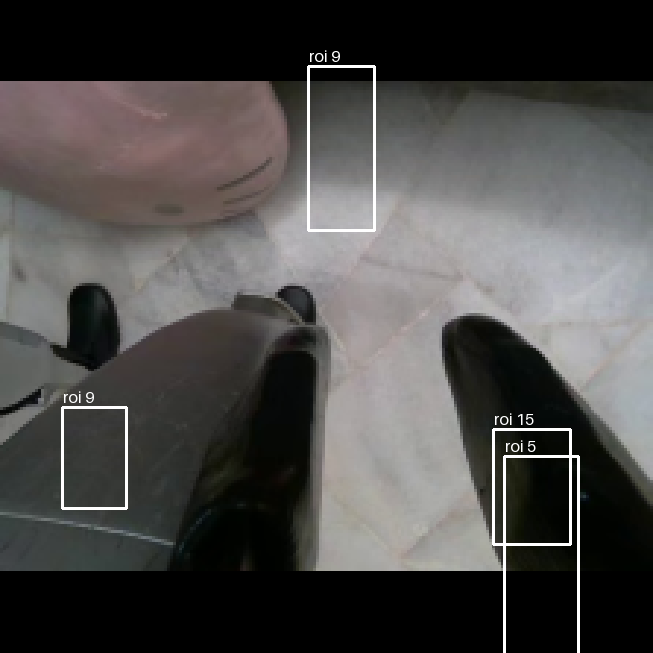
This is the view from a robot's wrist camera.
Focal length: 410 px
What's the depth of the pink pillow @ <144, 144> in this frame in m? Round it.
0.33 meters
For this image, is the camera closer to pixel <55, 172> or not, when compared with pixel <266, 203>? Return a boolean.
true
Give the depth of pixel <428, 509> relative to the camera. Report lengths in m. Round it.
0.64 meters
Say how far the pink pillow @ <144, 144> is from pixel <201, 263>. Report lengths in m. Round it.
0.28 meters
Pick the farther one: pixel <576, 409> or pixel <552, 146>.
pixel <552, 146>
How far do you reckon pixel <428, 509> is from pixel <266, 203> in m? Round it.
0.53 meters
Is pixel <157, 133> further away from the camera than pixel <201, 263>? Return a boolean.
false
